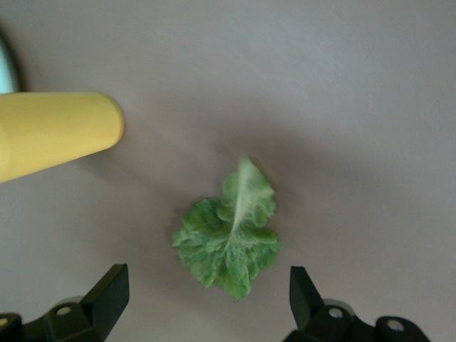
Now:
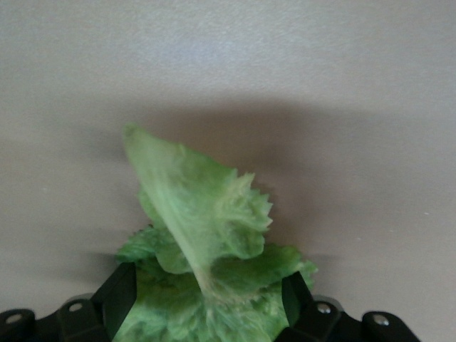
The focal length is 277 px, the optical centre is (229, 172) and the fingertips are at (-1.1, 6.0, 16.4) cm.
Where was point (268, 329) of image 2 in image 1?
[248, 265]
